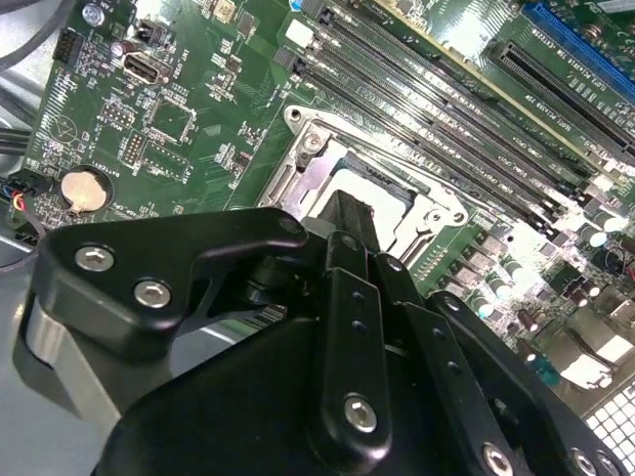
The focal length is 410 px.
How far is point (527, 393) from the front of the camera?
3.63 inches

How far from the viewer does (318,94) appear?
17.7 cm

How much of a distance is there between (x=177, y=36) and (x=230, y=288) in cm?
12.0

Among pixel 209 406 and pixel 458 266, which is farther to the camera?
pixel 458 266

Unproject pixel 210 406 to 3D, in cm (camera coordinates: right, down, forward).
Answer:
(-1.6, 2.5, 6.1)

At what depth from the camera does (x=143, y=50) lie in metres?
0.17

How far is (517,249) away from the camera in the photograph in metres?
0.21

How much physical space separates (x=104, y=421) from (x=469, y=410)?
2.43 inches

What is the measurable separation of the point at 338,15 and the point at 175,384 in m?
0.15

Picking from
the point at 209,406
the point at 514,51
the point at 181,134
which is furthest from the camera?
the point at 181,134

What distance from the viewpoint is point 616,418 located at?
20.6cm

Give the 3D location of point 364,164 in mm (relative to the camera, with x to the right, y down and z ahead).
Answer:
(21, -34, 187)

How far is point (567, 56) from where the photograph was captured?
173 millimetres

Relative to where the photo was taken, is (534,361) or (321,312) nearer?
(321,312)

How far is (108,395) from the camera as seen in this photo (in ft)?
0.20

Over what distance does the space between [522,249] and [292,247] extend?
0.16 m

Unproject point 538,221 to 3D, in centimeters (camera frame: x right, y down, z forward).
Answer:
(10.9, -0.8, 19.9)

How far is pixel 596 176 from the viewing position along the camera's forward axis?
17.8 cm

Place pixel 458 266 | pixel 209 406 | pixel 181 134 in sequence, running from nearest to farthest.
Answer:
pixel 209 406
pixel 181 134
pixel 458 266

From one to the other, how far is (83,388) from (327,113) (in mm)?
146

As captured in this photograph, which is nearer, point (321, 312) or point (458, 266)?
point (321, 312)

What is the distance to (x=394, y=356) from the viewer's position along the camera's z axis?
9.1 centimetres

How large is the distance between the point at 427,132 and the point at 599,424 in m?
0.18
